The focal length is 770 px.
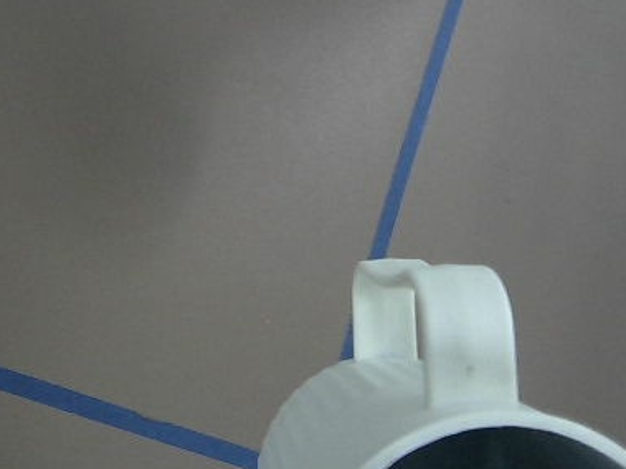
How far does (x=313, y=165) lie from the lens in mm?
414

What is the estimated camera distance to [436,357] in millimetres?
160

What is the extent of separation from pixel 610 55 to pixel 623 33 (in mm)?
20

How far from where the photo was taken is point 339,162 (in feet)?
1.38

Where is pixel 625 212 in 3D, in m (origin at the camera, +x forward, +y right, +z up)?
(0.512, 0.198, 0.015)

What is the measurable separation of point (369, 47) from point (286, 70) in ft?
0.18

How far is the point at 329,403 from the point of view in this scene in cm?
18.8

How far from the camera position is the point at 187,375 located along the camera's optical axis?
380 millimetres

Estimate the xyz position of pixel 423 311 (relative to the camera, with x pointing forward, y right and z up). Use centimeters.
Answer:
(16.4, 2.3, -1.6)

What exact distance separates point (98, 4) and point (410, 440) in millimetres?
288

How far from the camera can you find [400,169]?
0.44 metres

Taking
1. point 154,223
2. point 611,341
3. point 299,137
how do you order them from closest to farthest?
1. point 154,223
2. point 299,137
3. point 611,341

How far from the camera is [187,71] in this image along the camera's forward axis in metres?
0.38

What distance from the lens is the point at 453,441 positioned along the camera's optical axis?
23.1 centimetres

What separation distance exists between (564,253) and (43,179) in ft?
1.03

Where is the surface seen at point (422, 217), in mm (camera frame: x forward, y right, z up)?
(444, 61, 10)

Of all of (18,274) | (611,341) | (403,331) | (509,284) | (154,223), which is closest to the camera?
(403,331)

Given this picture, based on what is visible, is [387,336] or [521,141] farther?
[521,141]

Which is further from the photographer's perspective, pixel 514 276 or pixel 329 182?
pixel 514 276

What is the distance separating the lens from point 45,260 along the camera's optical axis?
1.150 feet

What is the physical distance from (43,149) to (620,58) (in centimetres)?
37.2

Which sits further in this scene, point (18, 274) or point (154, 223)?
point (154, 223)

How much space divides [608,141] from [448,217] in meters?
0.13
